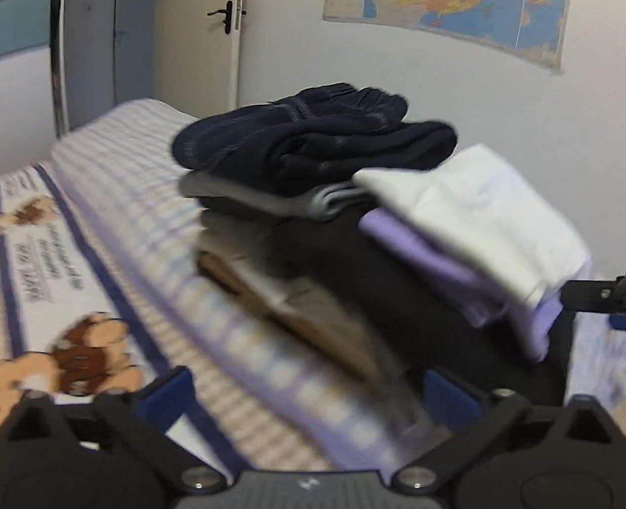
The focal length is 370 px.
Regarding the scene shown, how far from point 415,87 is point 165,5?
1.798 meters

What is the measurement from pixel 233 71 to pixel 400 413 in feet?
6.120

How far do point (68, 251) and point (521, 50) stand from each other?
136.2 cm

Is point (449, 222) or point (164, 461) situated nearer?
point (164, 461)

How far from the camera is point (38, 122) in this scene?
4.166 ft

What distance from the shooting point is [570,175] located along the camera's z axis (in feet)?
3.185

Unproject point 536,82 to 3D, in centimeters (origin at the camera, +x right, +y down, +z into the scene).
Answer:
(71.8, -56.8, 93.8)

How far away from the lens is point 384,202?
0.865ft

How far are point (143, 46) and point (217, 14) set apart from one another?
174.7 cm

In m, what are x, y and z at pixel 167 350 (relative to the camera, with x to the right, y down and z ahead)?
(-0.185, 0.119, 0.432)

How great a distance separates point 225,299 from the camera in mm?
431

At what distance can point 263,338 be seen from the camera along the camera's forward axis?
38.8 centimetres

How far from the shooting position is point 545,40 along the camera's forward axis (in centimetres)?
85.4

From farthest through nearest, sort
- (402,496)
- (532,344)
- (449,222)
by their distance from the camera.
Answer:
(449,222) → (532,344) → (402,496)

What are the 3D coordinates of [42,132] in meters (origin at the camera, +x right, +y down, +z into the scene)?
(-1.245, -0.592, 1.304)

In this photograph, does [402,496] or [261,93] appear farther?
[261,93]

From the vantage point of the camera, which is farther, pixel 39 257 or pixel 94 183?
pixel 94 183

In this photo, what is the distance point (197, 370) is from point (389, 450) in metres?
0.242

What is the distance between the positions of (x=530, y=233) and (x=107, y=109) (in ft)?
12.439

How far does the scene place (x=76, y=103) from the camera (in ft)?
8.964

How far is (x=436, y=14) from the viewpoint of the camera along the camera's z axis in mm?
1077

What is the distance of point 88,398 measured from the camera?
0.350 meters

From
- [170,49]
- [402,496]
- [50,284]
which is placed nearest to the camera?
[402,496]
